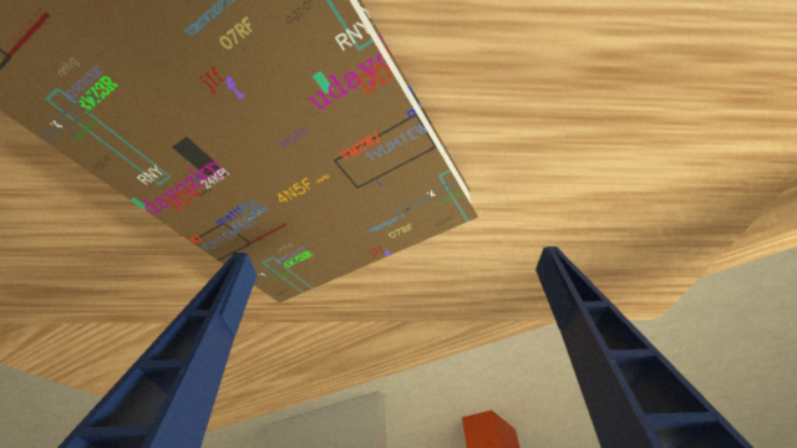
[request] How far should you strafe to line up with the book seen at column 239, row 126 (inches)? No need to be exact. Count right as positive.
[reply] -3
[request] Are my fingertips within 20 inches of pixel column 394, row 362? Yes or no?
[reply] Yes.
[request] From the tips of the fingers, how far is it to pixel column 51, row 356 (inches)? No need to be exact.
[reply] 17
